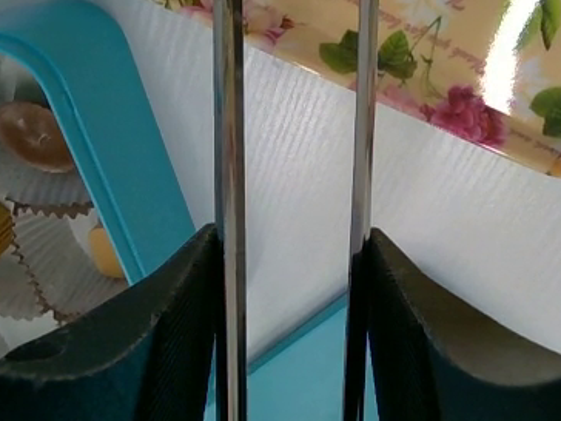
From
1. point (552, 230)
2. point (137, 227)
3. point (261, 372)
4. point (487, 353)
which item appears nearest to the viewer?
point (487, 353)

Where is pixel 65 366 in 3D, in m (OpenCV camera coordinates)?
(-0.023, 0.017, 0.066)

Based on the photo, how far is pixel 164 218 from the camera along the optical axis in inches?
9.63

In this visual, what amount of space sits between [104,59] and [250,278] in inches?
4.75

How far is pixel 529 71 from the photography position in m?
0.214

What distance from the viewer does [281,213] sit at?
26.3 cm

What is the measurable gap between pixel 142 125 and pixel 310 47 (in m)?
0.073

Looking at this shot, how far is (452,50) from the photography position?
0.214m

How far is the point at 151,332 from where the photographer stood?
8.3 cm

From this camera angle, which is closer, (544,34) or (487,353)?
(487,353)

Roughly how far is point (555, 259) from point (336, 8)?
142 mm

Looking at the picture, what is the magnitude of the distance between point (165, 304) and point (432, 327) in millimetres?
40

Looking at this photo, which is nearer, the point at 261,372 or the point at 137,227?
the point at 137,227

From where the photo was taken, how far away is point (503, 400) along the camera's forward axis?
0.153 feet

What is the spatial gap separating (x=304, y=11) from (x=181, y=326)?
0.152 metres

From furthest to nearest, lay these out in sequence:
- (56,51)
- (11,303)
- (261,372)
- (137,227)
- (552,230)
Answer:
(261,372)
(11,303)
(552,230)
(137,227)
(56,51)

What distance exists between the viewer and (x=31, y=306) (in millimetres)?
269

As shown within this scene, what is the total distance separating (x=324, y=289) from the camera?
28.1cm

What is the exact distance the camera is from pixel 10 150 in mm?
243

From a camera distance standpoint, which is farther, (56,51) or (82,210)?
(82,210)

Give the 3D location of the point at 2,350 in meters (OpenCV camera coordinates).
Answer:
(-0.143, 0.072, 0.319)

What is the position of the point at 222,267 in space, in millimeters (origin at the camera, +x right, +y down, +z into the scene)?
(-13, 12, 135)
